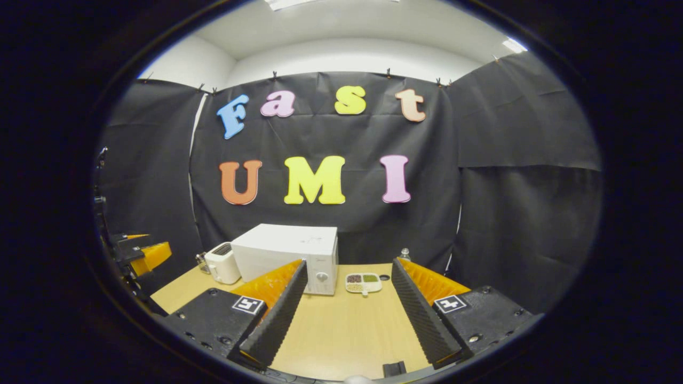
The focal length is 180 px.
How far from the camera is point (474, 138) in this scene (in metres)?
0.71

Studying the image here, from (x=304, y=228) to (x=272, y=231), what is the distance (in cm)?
16.0

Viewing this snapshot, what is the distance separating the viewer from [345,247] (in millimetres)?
964

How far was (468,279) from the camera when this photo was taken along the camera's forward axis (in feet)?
2.39

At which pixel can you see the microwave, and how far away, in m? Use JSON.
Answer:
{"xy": [291, 255], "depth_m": 0.550}

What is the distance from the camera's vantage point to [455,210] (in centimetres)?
91.0

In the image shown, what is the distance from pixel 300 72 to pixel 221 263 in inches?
51.72

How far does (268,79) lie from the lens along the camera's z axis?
81.6 centimetres

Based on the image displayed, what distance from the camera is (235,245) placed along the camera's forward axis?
1.808ft

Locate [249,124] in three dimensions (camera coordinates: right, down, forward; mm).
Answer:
(-603, -524, 870)

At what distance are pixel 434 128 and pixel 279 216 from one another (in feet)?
3.66

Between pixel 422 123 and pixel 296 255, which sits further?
pixel 422 123

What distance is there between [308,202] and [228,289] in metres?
0.70

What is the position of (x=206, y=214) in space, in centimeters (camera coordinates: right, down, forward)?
(-93.3, 13.6, 87.2)

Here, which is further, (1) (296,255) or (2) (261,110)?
(2) (261,110)

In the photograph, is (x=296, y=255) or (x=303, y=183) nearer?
(x=296, y=255)

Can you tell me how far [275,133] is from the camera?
0.90 meters

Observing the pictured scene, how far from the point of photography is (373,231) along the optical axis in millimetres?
953
